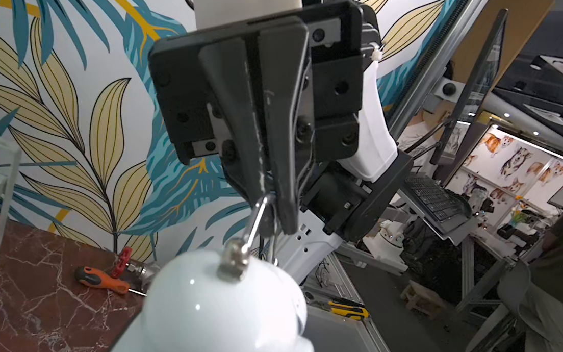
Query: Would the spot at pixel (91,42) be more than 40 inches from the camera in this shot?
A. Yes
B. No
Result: B.
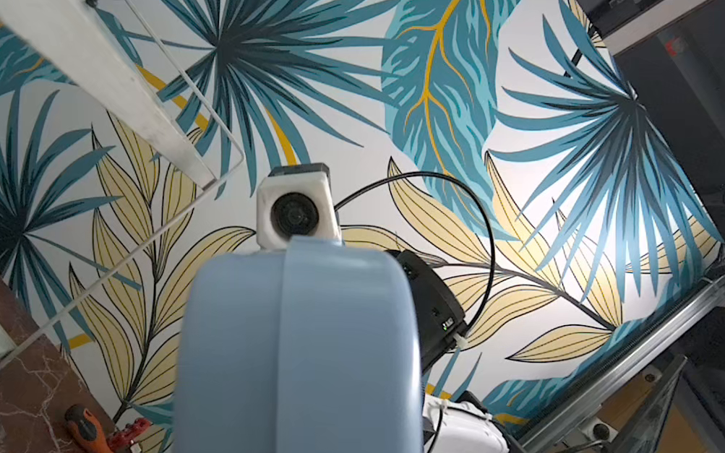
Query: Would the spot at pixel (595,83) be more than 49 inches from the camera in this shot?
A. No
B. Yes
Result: A.
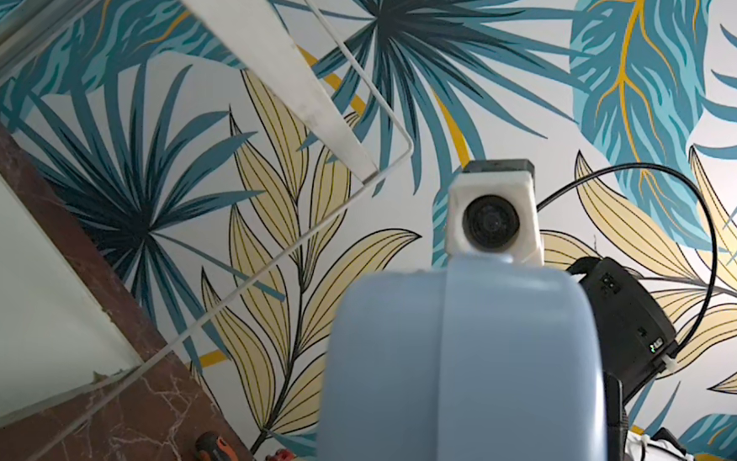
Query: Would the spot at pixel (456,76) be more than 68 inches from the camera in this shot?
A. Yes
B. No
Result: B.
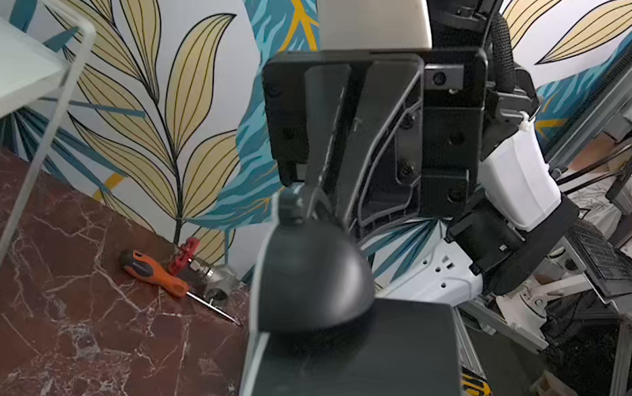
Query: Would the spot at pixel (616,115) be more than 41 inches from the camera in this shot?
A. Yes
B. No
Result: B.
